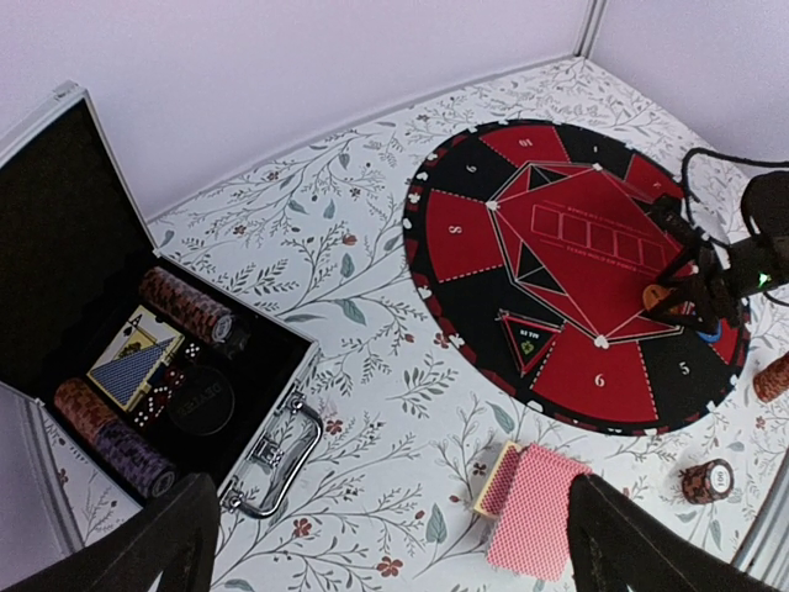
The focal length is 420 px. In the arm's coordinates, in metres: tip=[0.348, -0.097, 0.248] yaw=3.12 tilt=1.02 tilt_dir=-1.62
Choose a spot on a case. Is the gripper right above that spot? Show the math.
Case: pixel (78, 249)
Going straight down, the gripper lands at: (377, 523)
Offset right in the image ≈ -0.259 m
Offset up in the image ≈ 0.176 m
Image right, in the arm's axes = (cos(yaw), sin(yaw)) = (cos(3.12), sin(3.12)) = (-1.000, 0.022)
Image up, in the arm's axes = (-sin(yaw), cos(yaw)) = (-0.022, -1.000)
Move = offset right × image right + offset up × image up = -0.259 × (-1.000, 0.022) + 0.176 × (-0.022, -1.000) = (0.255, -0.182) m
New position = tip + move = (0.348, -0.097) + (0.255, -0.182) = (0.603, -0.279) m
Length of the move = √(0.255² + (-0.182)²) = 0.313 m
Lined up (within 0.02 m)? 0.313 ≥ 0.02, so no
